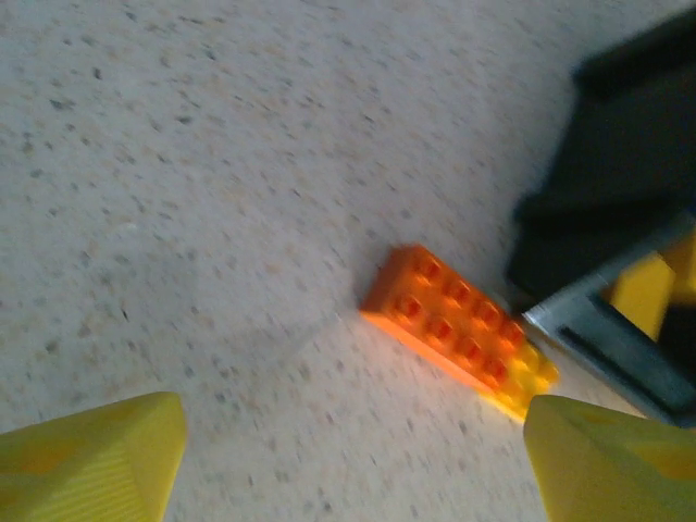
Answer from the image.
Q: How far is the black bin seen at [631, 163] beyond where the jaws currently end, along the gripper axis?
A: Something like 99 millimetres.
Q: How far is the orange brick seen at [439, 321] beyond where the jaws currently end, along the gripper axis?
A: Something like 63 millimetres.
Q: I need to point straight at the black bin seen at [631, 163]. How much left/right, how much up/down?
A: Move the gripper 109 millimetres to the right and 32 millimetres up.
Q: Sideways distance, fingertips to the orange brick seen at [439, 321]?
A: Something like 32 millimetres to the right.
